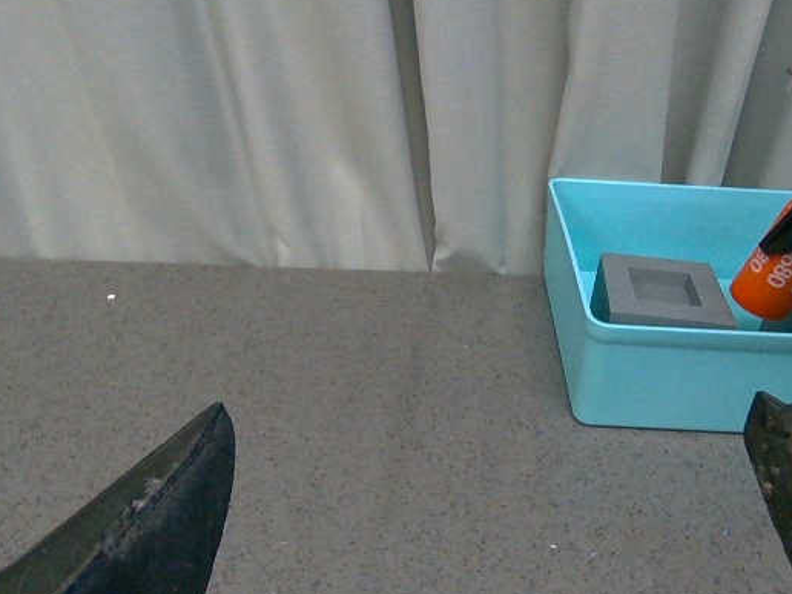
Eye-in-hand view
In this image, the square-recess cube at (x=659, y=292) sits on the gripper's right.
The approach depth from the fingertips to the box at (x=631, y=373) is about 26.7 centimetres.
To line up with the box at (x=631, y=373), the gripper must shift right.
The approach depth from the fingertips to the square-recess cube at (x=659, y=292) is about 34.7 centimetres.
